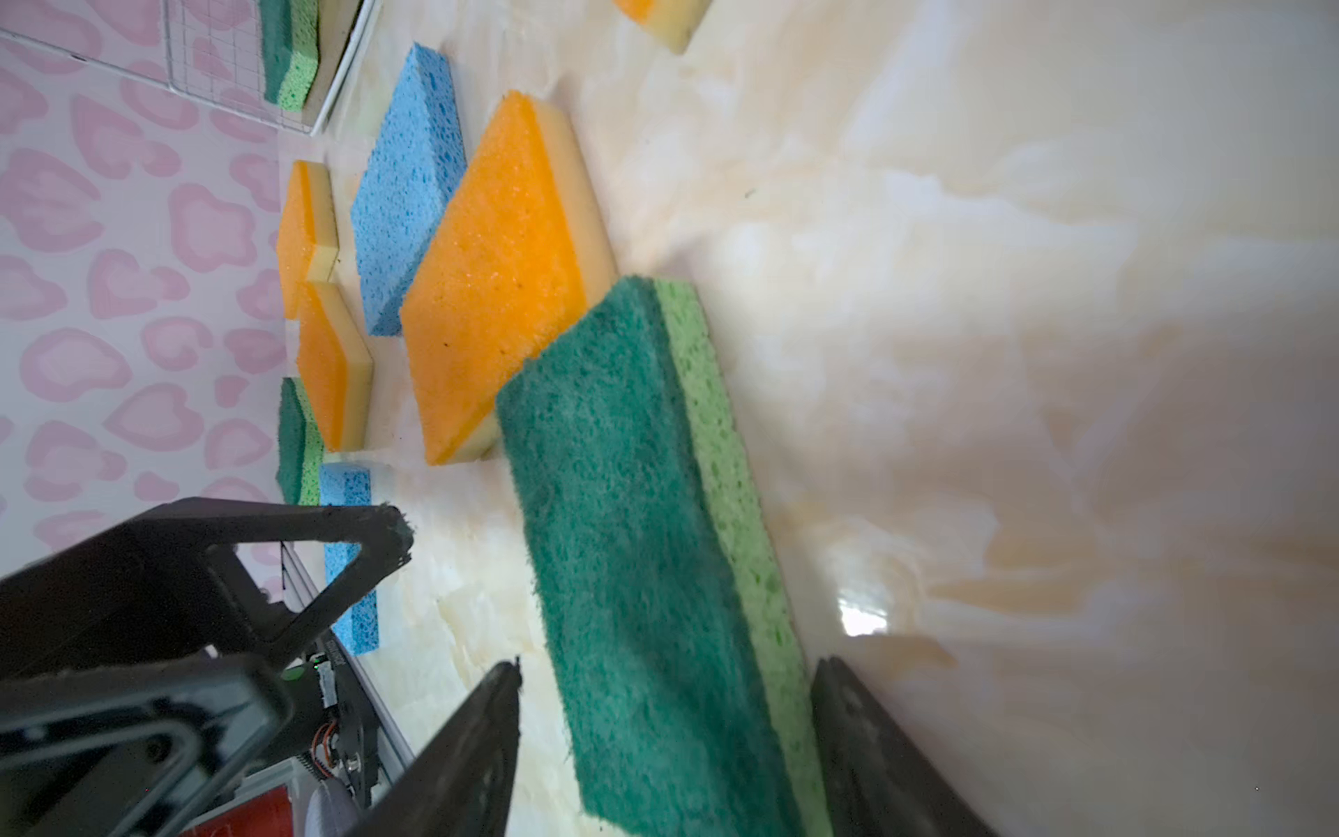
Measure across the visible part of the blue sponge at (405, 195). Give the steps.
Real size ~ 12.7 cm
Edges: (364, 311), (450, 73)
Size in pixels = sqrt((450 - 364)**2 + (311 - 73)**2) = 253 px
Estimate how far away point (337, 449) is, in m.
0.322
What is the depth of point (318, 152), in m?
0.387
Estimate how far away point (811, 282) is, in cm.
9.6
